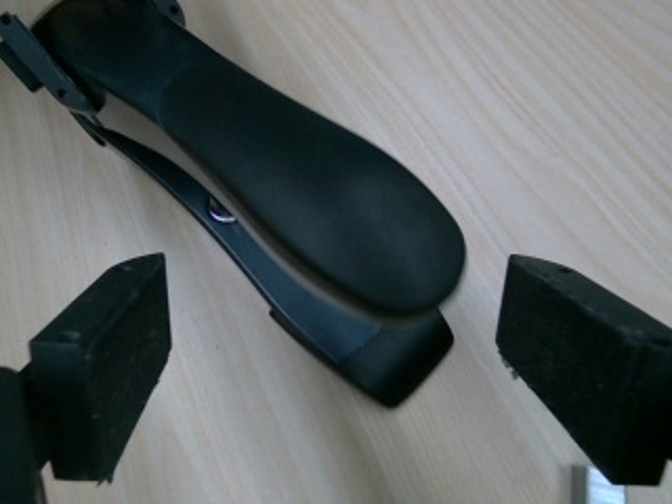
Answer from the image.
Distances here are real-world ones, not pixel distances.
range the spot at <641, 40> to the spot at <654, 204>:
9.0 centimeters.
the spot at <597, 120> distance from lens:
22.2 centimeters.
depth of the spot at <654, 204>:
20.7 centimeters.
